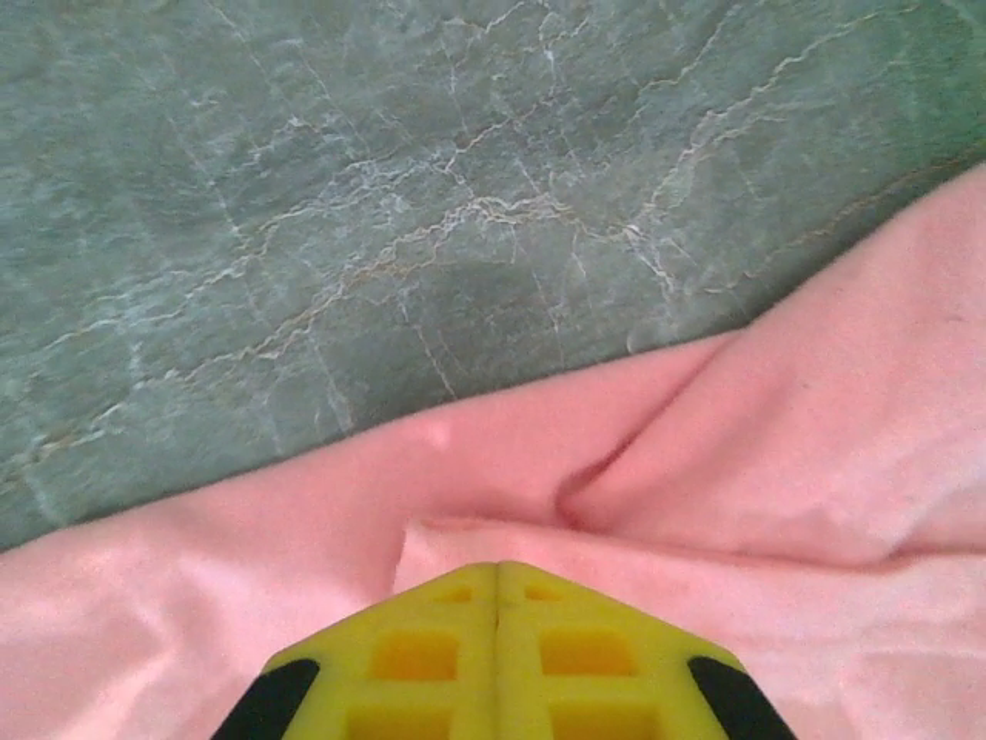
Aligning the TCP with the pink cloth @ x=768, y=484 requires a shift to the right.
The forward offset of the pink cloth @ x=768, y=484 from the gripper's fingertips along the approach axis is 2.7 cm.
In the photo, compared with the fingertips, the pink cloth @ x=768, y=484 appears higher.
